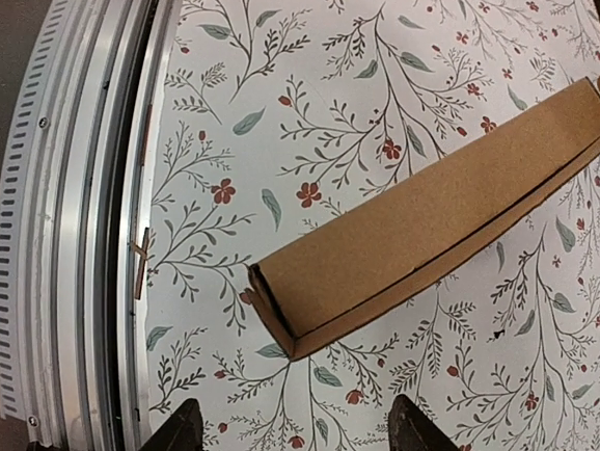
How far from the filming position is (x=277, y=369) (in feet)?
0.79

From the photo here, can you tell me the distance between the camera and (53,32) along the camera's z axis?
0.907 ft

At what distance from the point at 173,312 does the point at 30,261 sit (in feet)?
0.47

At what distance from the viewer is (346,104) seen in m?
0.27

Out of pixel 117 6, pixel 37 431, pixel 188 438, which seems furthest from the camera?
pixel 117 6

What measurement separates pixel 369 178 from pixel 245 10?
0.623 ft

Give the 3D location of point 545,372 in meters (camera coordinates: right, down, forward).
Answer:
(0.217, 0.127, 0.241)

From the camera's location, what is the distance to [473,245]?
10.9 centimetres

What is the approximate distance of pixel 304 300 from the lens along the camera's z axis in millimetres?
116

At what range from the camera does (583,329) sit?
9.69 inches

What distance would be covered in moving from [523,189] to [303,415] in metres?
0.21

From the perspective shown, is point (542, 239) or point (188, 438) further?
point (542, 239)

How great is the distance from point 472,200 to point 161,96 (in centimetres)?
26.2

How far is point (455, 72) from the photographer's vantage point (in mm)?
275

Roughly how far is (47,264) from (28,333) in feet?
0.22

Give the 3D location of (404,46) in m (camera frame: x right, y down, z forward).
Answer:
(0.093, -0.158, 0.277)

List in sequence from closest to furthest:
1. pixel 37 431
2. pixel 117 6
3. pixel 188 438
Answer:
1. pixel 188 438
2. pixel 37 431
3. pixel 117 6

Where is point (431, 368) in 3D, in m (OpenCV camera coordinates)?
(0.101, 0.108, 0.243)

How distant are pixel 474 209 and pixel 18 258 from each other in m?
0.34

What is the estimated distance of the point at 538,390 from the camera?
0.24m

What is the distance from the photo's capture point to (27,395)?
0.751ft

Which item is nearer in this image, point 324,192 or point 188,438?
point 188,438

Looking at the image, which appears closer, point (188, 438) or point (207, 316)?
point (188, 438)
